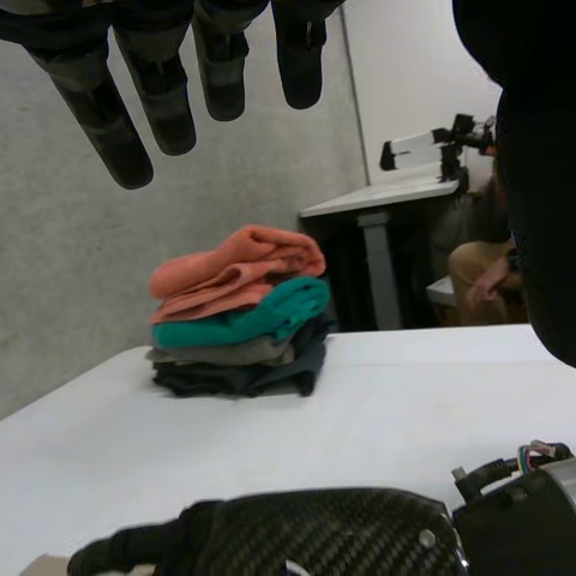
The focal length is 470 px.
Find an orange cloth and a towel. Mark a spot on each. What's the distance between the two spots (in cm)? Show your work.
Orange cloth: at (202, 285), depth ≈ 61.1 cm
Towel: at (300, 299), depth ≈ 62.7 cm
Offset across the image ≈ 12.8 cm
Depth offset = 62.7 − 61.1 = 1.6 cm
Distance = √(offset across the image² + depth offset²) = √(12.8² + 1.6²) = 12.9 cm
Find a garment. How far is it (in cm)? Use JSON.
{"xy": [472, 258], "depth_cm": 152.2}
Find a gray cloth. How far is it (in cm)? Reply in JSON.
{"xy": [261, 351], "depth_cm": 59.2}
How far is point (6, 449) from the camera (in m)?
0.604
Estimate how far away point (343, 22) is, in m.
2.518
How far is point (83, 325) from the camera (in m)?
0.864
